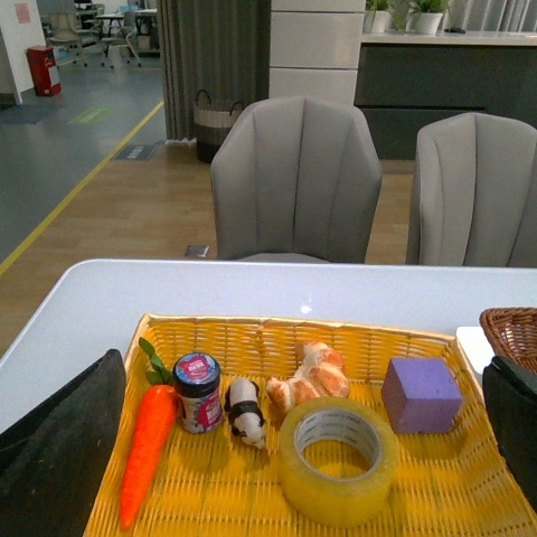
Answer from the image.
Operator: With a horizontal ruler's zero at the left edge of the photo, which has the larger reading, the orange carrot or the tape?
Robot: the tape
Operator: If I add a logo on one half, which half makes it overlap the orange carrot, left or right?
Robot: left
